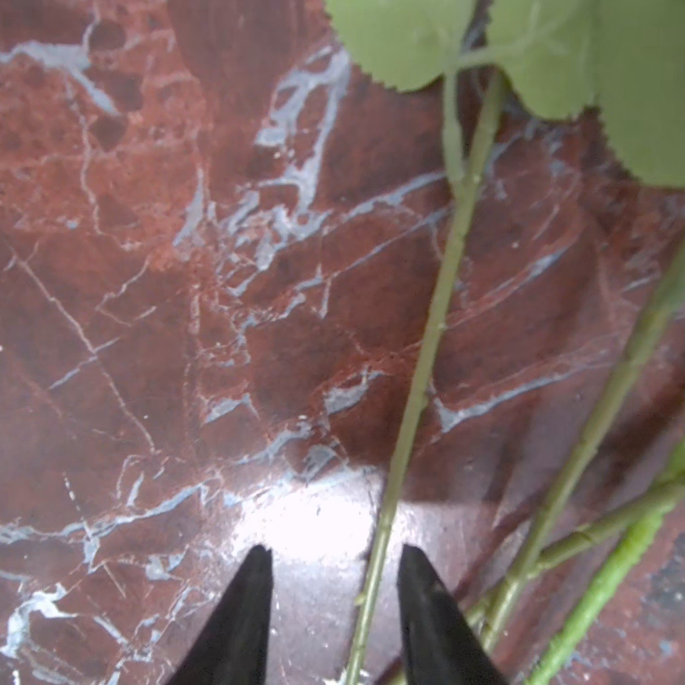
The lateral move that lines the hand up with the thin green flower stem at (421, 375) is 2.5 cm to the right.
The thin green flower stem at (421, 375) sits 10.3 cm from the camera.
In image space, the end effector points at the thin green flower stem at (421, 375) after moving up.
